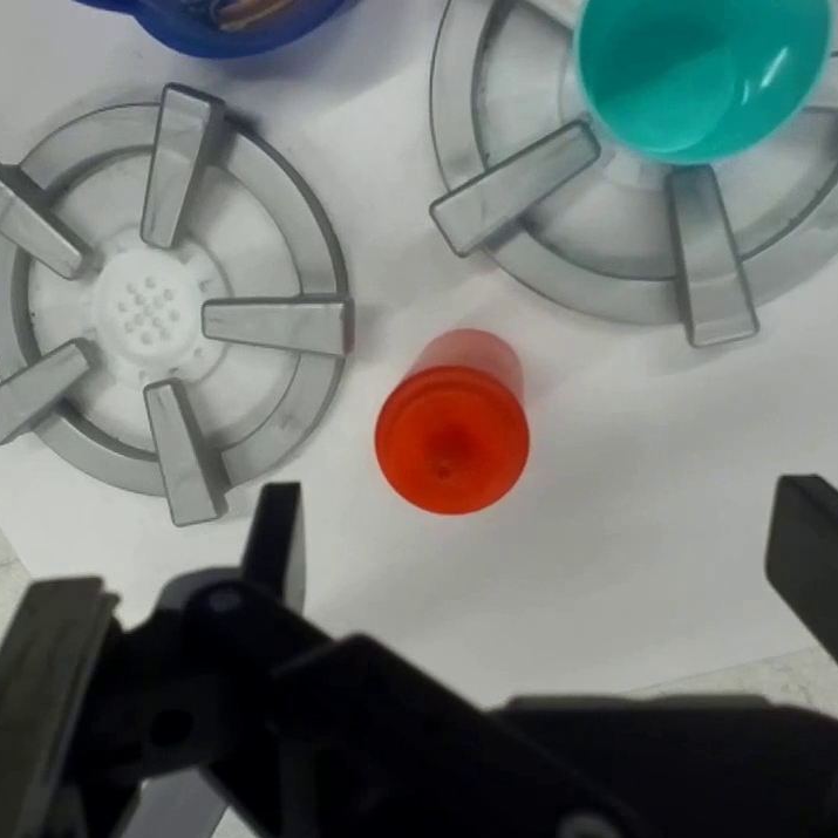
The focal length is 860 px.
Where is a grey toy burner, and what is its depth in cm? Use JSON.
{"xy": [165, 300], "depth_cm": 28.3}
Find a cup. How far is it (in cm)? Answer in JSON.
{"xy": [701, 68], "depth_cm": 22.9}
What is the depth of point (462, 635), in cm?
30.5
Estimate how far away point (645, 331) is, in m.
0.264
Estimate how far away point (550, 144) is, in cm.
24.0
